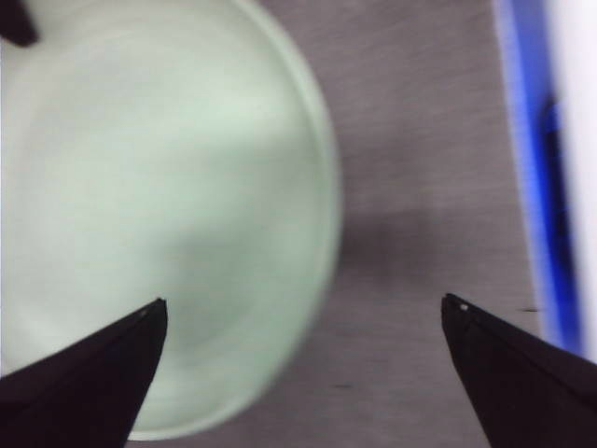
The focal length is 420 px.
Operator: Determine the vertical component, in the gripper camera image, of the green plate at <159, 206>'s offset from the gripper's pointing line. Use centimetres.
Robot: Up: 0.6 cm.
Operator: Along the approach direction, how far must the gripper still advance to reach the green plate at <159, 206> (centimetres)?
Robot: About 8.6 cm.
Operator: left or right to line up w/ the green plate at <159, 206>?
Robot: Left.
